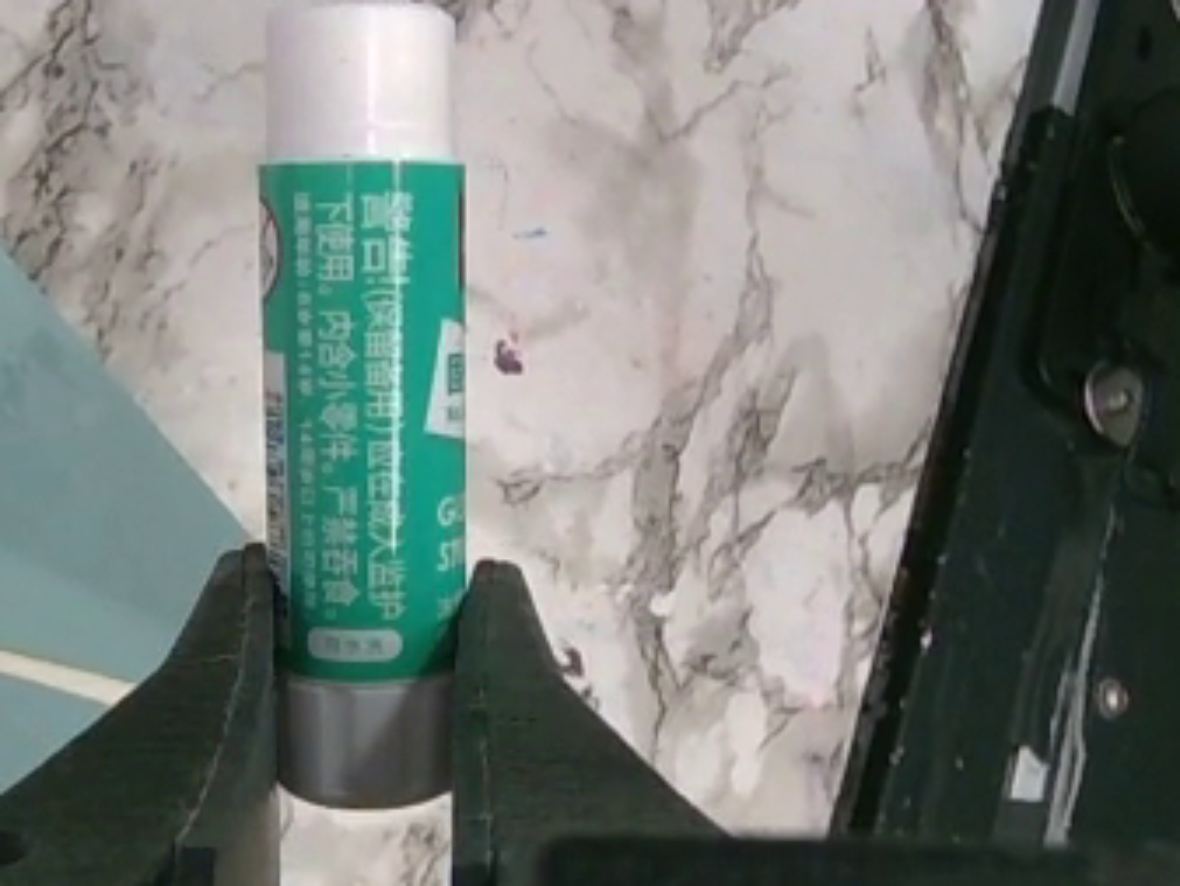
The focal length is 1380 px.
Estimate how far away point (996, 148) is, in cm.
46.7
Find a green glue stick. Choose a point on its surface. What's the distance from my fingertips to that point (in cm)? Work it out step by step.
Where the fingertips would meet: pixel (387, 593), depth ~ 14.9 cm
Green glue stick: pixel (358, 369), depth ~ 12.1 cm
Ahead = object depth - fingertip depth = 12.1 - 14.9 = -2.8 cm
Right of the fingertips ~ -0.1 cm
Down from the fingertips ~ -2.3 cm
Distance = sqrt(ahead**2 + right**2 + down**2) = sqrt((-2.8)**2 + (-0.1)**2 + (-2.3)**2) = 3.6 cm
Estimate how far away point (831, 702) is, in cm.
38.5
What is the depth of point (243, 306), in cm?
32.5
